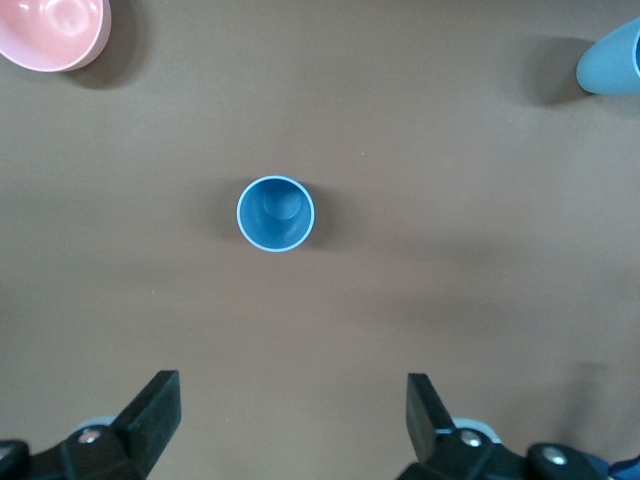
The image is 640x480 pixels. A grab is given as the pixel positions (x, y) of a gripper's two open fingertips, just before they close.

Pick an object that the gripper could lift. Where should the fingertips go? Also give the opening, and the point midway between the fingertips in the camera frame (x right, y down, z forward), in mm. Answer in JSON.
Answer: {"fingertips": [[245, 185], [312, 234]], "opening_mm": 90, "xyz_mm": [-47, -34, 422]}

